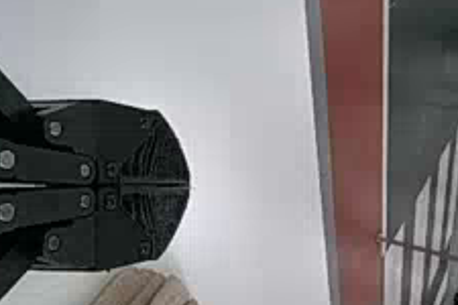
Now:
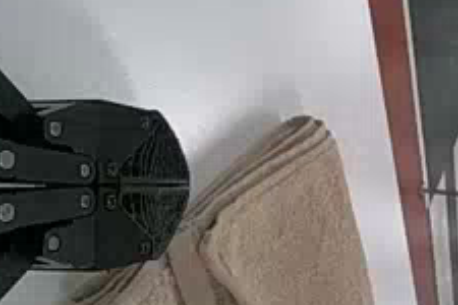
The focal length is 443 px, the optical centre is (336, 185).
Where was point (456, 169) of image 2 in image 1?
[417, 222]
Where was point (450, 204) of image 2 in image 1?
[407, 255]
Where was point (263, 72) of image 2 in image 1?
[205, 179]
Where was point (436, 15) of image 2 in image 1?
[414, 75]
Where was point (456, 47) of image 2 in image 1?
[431, 106]
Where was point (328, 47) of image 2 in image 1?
[268, 154]
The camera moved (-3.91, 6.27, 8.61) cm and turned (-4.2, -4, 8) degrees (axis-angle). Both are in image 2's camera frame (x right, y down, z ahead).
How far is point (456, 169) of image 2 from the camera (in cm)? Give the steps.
Match in image 1: (417, 222)
Lens distortion: small
Corrected for the turn = (417, 222) rotated by (4.2, 4, -8) degrees = (451, 176)
Shift in y = 176 - 169 = 7 px, too small to triangulate
Depth by eye ≈ 484.0 cm
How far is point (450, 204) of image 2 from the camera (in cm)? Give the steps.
Match in image 1: (407, 255)
Lens distortion: small
Corrected for the turn = (407, 255) rotated by (4.2, 4, -8) degrees = (445, 210)
Shift in y = 210 - 204 = 6 px, too small to triangulate
Depth by eye ≈ 473.8 cm
